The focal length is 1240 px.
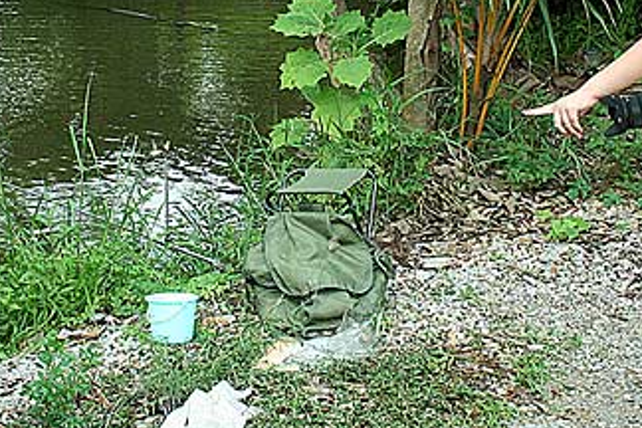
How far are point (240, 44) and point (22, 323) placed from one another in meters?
6.69

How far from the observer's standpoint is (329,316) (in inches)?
162

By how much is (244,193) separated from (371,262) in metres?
1.59

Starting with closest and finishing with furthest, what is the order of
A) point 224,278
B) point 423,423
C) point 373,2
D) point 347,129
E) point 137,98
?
point 423,423
point 224,278
point 347,129
point 373,2
point 137,98

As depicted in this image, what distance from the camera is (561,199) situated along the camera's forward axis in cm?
545

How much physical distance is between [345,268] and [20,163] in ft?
11.9

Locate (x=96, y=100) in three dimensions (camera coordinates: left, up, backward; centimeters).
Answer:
(164, 83, -894)

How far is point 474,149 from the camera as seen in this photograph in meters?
5.69

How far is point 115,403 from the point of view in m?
3.62

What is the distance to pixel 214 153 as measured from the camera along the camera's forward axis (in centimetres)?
748

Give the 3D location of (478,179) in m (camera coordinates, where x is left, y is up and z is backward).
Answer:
(-0.69, 0.16, -5.52)

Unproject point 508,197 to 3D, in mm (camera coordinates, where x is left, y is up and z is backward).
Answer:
(-809, 77, -5415)

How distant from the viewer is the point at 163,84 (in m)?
9.40

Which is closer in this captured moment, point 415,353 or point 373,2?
point 415,353

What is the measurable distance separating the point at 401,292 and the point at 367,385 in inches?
30.0

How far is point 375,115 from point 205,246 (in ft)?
3.23

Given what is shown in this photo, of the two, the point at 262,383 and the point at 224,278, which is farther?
the point at 224,278

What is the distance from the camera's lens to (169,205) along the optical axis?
19.5 ft

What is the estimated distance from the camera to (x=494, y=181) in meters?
5.56

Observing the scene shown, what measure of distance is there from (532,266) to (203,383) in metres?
1.57

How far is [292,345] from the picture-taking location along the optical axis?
3974 millimetres

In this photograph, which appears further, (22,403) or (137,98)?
(137,98)

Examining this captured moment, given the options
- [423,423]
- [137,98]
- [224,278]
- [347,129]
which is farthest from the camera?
[137,98]
